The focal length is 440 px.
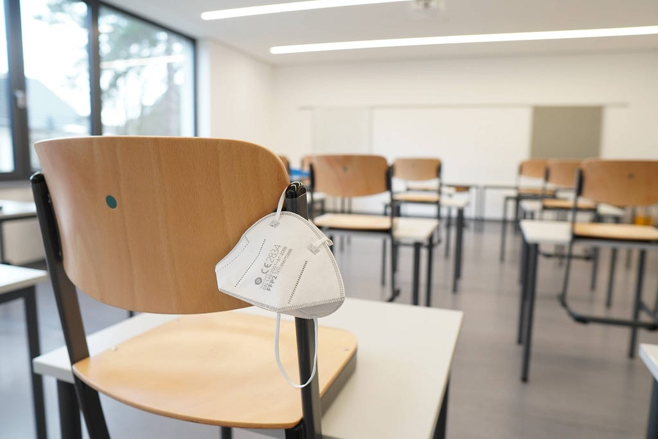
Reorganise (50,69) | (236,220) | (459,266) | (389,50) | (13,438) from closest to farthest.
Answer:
(236,220), (13,438), (459,266), (50,69), (389,50)

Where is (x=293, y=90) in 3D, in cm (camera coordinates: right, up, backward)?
(-66, 236, -803)

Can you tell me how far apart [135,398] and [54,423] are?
1.29 meters

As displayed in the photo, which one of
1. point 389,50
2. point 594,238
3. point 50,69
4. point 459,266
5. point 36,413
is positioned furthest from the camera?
point 389,50

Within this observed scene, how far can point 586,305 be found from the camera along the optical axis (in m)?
2.89

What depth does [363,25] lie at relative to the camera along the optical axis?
17.8 ft

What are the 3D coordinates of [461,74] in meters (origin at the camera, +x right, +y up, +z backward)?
(2.15, 2.36, -7.11)

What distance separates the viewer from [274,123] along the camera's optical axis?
8242 millimetres

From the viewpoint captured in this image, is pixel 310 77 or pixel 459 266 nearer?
pixel 459 266

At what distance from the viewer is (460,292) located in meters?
3.17

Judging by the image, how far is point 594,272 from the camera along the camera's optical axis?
327 centimetres

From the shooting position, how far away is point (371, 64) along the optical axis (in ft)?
24.7

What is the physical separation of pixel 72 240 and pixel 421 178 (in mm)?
3477

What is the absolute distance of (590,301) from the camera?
9.78 ft

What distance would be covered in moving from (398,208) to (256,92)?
458 centimetres

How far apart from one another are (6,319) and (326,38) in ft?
16.5

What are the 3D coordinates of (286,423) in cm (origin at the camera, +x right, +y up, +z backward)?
(-5, -23, -49)

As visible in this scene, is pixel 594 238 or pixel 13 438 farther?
pixel 594 238

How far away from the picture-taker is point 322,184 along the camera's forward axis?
241 cm

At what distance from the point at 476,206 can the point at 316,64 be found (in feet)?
12.2

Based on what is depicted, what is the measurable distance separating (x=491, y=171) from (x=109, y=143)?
23.8 feet

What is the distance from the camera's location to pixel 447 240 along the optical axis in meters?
4.47

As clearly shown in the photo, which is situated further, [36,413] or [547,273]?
[547,273]
